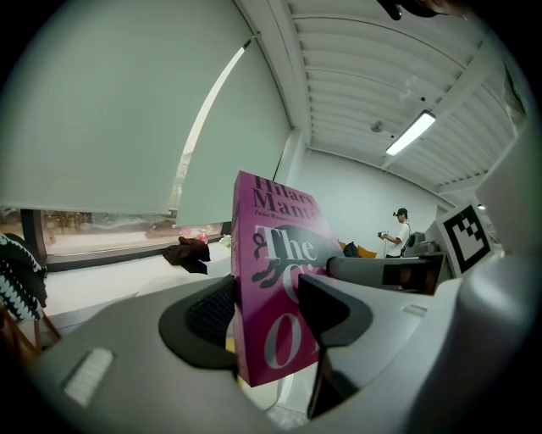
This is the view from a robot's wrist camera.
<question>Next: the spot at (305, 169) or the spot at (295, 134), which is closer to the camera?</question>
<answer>That's the spot at (295, 134).</answer>
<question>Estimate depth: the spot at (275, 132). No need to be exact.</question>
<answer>168 cm.</answer>
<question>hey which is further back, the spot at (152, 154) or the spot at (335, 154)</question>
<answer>The spot at (335, 154), I'd say.</answer>
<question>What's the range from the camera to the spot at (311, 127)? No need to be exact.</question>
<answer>236 cm from the camera.</answer>
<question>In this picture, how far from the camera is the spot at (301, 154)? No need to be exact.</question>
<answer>Somewhere near 273 cm.</answer>
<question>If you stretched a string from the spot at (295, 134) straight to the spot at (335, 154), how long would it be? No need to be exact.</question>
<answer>Around 124 cm.</answer>
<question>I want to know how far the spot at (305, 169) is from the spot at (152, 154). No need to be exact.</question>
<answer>Roughly 311 cm in a straight line.</answer>
